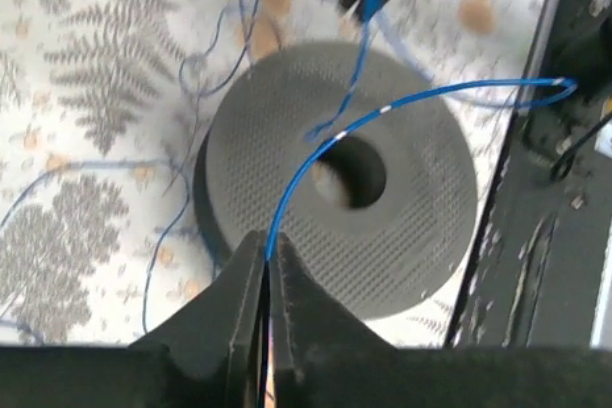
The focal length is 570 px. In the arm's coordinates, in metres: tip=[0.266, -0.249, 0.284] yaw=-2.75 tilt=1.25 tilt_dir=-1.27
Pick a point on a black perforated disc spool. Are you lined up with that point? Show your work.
Black perforated disc spool: at (379, 241)
Spot straight below the gripper: (172, 330)
Gap right in the image ≈ 0.129 m
Gap up in the image ≈ 0.055 m
Image right, in the arm's axes = (cos(yaw), sin(yaw)) = (cos(-2.75), sin(-2.75)) = (-0.924, -0.382)
Image up, in the arm's axes = (-sin(yaw), cos(yaw)) = (0.382, -0.924)
Move = gap right × image right + gap up × image up = 0.129 × (-0.924, -0.382) + 0.055 × (0.382, -0.924) = (-0.098, -0.100) m
Target = tip + move = (0.266, -0.249) + (-0.098, -0.100) = (0.168, -0.349) m
Length of the move = √((-0.098)² + (-0.100)²) = 0.140 m
Lined up (within 0.02 m)? 0.140 ≥ 0.02, so no
